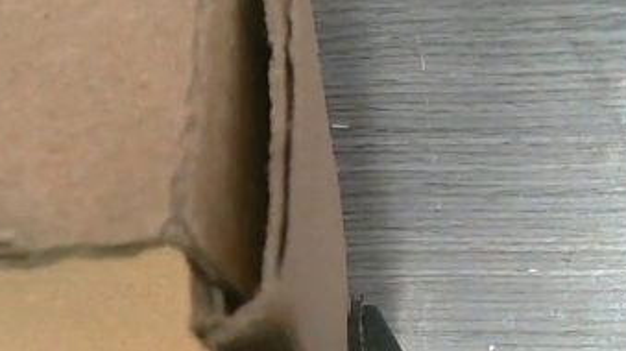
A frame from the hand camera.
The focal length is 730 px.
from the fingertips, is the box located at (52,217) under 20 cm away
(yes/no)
Yes.
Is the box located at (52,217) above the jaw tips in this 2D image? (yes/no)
Yes.
